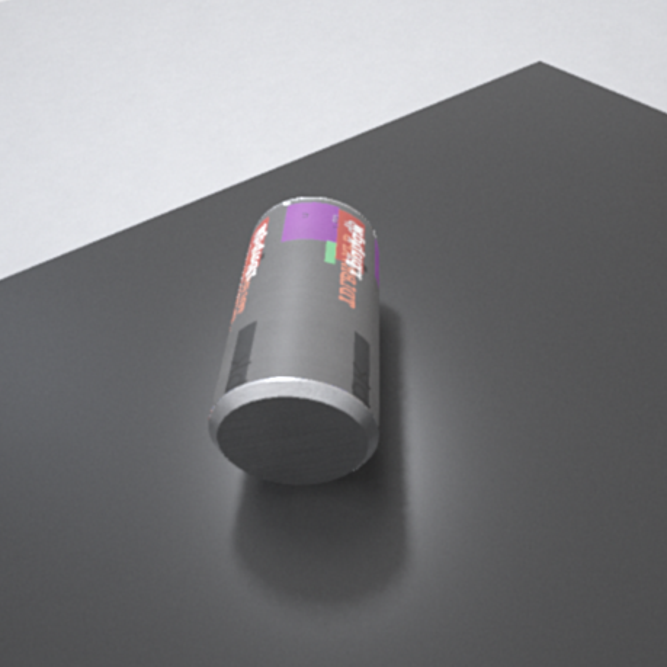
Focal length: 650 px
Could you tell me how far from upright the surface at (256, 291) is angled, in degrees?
60

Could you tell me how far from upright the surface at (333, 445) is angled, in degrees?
0

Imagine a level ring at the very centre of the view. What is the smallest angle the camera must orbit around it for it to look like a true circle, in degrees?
45

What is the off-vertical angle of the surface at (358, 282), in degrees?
38

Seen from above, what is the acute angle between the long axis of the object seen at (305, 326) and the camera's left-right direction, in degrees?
87

